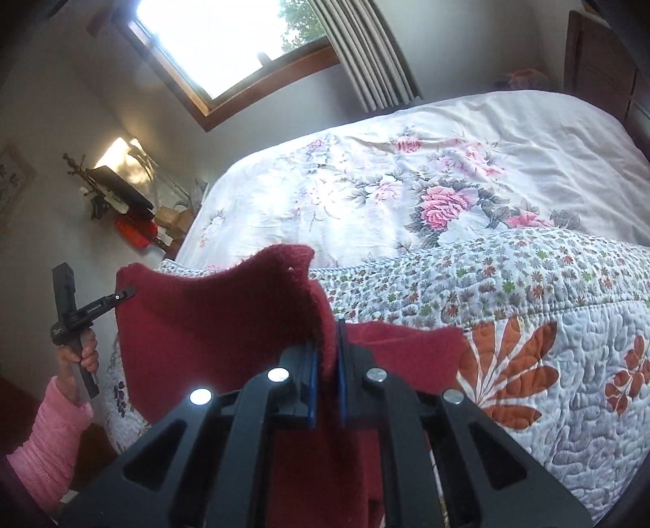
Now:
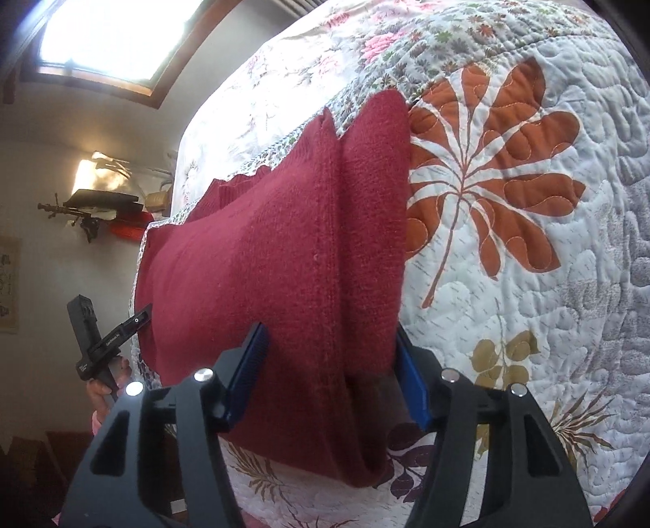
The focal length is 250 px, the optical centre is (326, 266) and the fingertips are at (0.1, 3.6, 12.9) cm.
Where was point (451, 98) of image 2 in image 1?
[491, 349]
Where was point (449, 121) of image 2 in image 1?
[483, 369]
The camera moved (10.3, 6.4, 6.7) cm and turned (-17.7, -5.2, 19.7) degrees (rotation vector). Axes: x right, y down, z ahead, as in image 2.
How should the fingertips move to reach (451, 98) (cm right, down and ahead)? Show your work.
Match in image 1: (491, 349)
Lens distortion: too large to triangulate
Depth ≈ 11.2 cm
Right of the camera ≈ 7.6 cm
Down from the camera ≈ -10.3 cm
From the fingertips = (right, down, depth) - fingertips = (7.6, -10.3, 11.2) - (0.1, 3.6, 12.9) = (7.5, -13.9, -1.7) cm
Would closing now pinch that exact spot? no
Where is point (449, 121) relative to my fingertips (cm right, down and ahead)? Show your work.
Match in image 1: (483, 369)
Lens distortion: too large to triangulate
Depth ≈ 11.1 cm
Right of the camera ≈ 7.0 cm
Down from the camera ≈ -8.3 cm
From the fingertips = (right, down, depth) - fingertips = (7.0, -8.3, 11.1) - (0.1, 3.6, 12.9) = (6.9, -11.9, -1.8) cm
Would closing now pinch that exact spot? no
